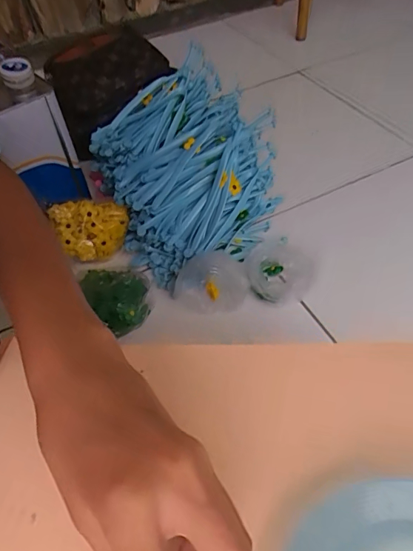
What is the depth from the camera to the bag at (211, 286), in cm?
59.9
